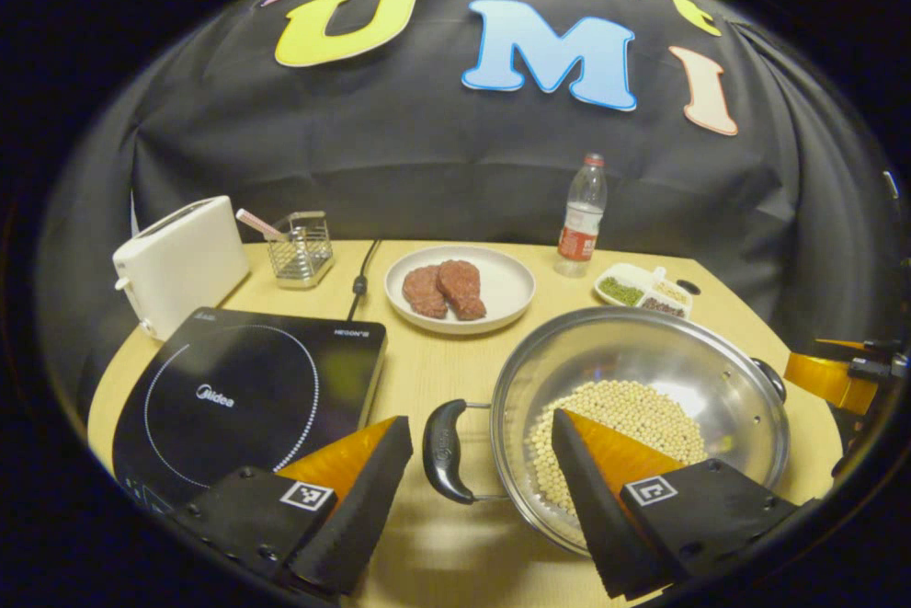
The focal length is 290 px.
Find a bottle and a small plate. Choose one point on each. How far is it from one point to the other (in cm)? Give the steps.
Bottle: pixel (589, 190), depth ≈ 40.1 cm
Small plate: pixel (507, 281), depth ≈ 44.6 cm
Gap in the image plane ≈ 20.1 cm
Depth gap = 44.6 - 40.1 = 4.5 cm
Distance = √(gap in the image plane² + depth gap²) = √(20.1² + 4.5²) = 20.6 cm
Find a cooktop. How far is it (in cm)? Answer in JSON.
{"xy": [255, 388], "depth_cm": 18.1}
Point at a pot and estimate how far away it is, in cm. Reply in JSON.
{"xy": [646, 347], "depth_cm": 26.4}
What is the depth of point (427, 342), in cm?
33.5
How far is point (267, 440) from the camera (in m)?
0.14
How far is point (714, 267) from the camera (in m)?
0.61
